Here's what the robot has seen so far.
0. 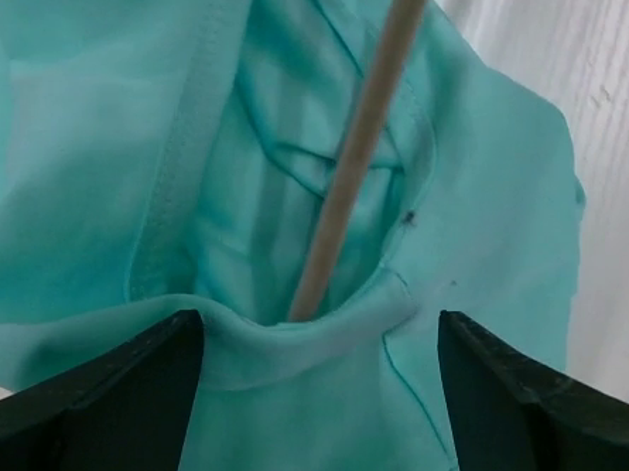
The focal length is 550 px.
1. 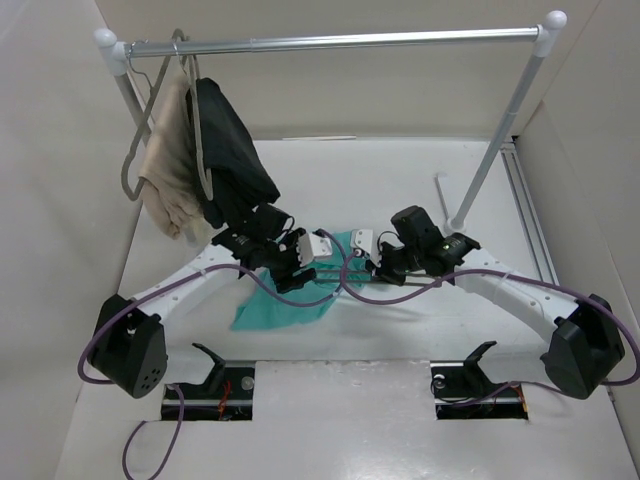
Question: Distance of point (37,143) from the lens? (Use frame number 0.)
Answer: 16.0 cm

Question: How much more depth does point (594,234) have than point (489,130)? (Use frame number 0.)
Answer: 4.8 cm

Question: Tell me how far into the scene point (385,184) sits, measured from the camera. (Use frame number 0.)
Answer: 17.4 cm

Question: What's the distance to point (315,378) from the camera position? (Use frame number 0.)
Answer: 16.7 cm

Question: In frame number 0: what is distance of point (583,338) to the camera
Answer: 22.6 cm

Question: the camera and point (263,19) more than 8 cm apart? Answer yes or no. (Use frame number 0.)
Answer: yes

